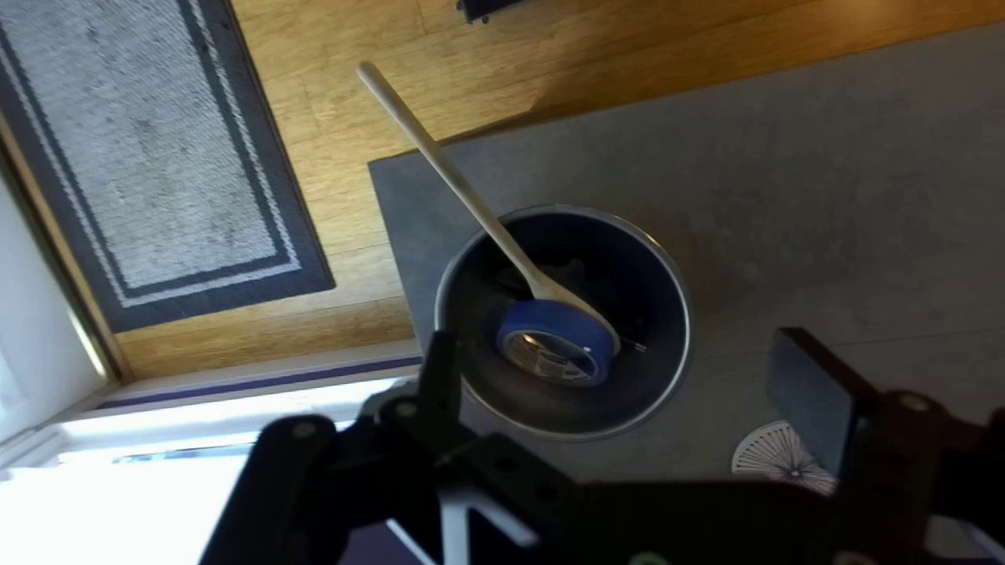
[request] Measure the width of the blue masking tape seen at <553, 340> from the image. Use inches. Reply in plain English.
[reply] It measures about 3.5 inches.
[request] Roughly how far is the blue masking tape seen at <553, 340> from the silver bowl seen at <591, 249> in the actual scene, in inches? Reply in plain English.
[reply] About 3.1 inches apart.
